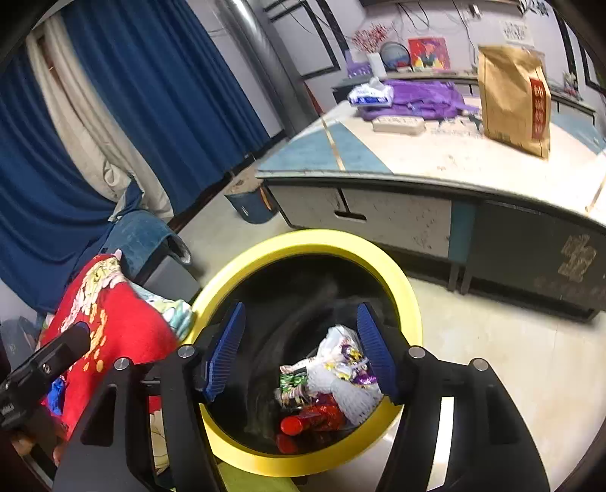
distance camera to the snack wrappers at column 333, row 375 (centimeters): 31.2
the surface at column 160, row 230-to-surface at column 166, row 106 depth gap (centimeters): 43.8
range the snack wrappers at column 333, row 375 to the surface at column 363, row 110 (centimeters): 81.2
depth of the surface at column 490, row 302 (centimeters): 51.9
